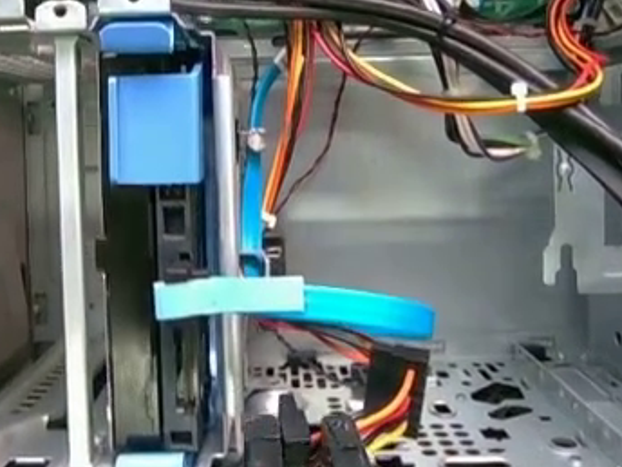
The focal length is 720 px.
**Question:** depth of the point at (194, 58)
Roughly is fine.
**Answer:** 7 inches.

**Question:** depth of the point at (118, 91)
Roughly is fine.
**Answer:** 7 inches.

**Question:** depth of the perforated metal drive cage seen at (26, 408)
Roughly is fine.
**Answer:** 9 inches.

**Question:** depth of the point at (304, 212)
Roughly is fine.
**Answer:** 13 inches.

